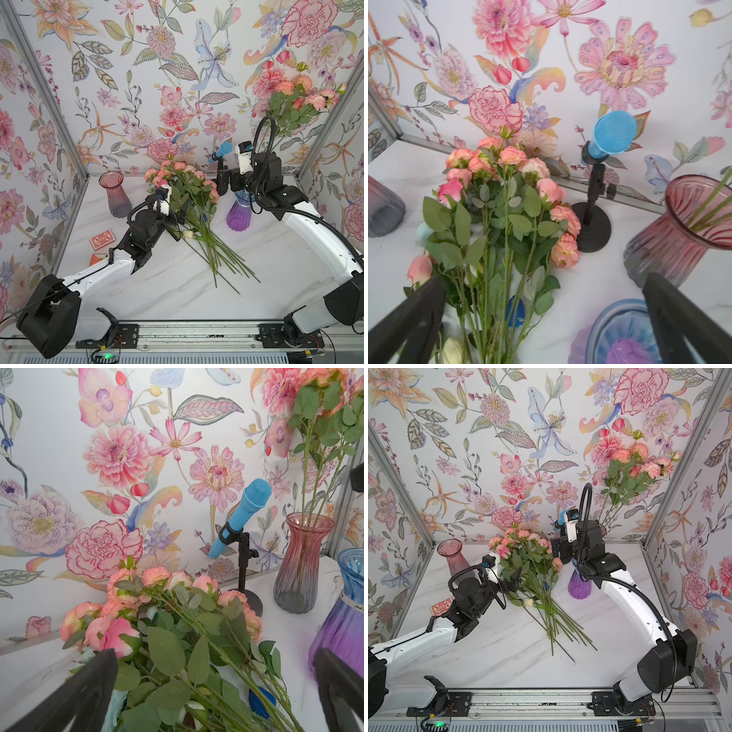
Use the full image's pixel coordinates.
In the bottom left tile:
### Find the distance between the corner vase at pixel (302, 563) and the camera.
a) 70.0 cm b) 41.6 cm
b

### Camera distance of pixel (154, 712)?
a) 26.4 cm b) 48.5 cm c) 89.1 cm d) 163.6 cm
a

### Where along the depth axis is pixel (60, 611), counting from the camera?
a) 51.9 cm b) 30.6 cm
a

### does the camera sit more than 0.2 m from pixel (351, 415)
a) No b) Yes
b

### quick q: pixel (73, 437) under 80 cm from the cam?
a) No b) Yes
b

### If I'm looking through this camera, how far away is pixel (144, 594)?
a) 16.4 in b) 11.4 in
a

